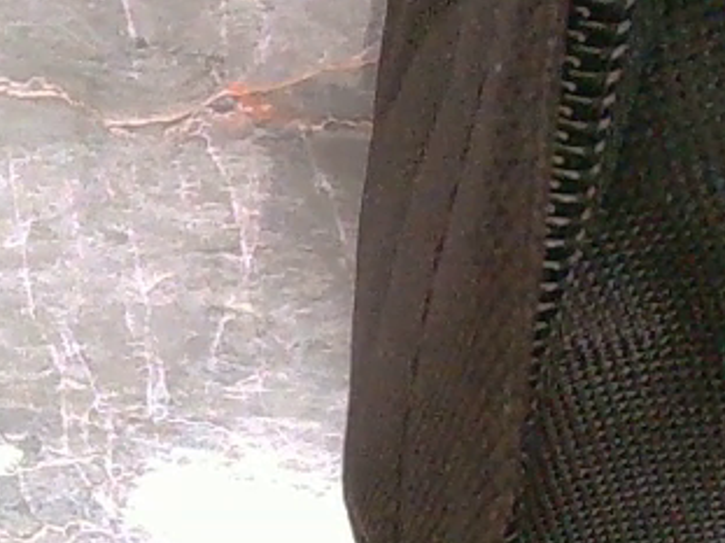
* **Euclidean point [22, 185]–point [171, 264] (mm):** 32
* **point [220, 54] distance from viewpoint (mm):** 189
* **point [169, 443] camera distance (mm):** 201
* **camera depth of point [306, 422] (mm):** 201
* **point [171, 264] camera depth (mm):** 195
